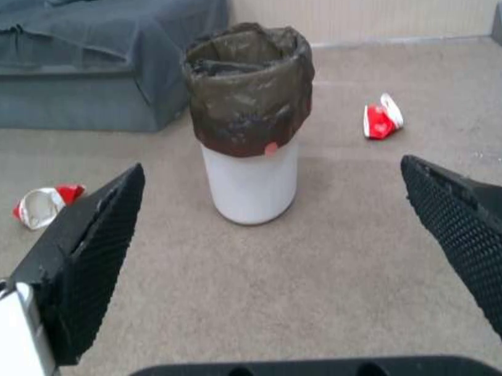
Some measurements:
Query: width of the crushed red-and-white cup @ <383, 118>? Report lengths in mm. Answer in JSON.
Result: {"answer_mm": 117}
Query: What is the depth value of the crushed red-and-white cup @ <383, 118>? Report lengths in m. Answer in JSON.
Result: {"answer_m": 0.887}
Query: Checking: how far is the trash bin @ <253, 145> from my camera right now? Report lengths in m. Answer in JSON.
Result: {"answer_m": 0.564}
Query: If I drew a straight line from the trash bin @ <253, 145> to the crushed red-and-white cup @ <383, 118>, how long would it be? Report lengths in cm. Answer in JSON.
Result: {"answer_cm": 51.4}
